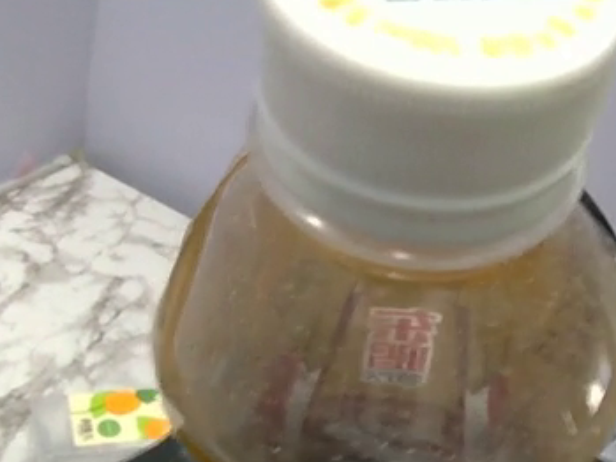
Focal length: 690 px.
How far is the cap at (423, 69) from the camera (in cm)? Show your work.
Actual size: about 2.6 cm
Endpoints: (264, 68), (612, 72)
Apparent size = sqrt((612 - 264)^2 + (72 - 68)^2) = 348 px
Depth = focal length * actual size / apparent size = 690 * 2.6 / 348 = 5.2 cm
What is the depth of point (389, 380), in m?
0.067
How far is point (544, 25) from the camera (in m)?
0.050
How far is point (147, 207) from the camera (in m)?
0.920
